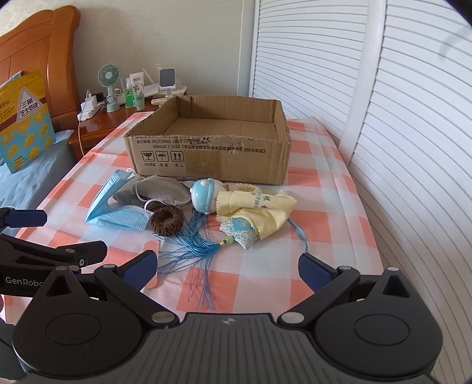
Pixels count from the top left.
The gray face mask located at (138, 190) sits 28.8 cm from the camera.
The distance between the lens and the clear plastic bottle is 76.8 cm.
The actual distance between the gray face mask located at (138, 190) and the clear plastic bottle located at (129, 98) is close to 69.2 cm.
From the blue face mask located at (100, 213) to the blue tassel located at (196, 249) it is 13.8 cm.
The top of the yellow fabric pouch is 4.4 cm above the work surface.
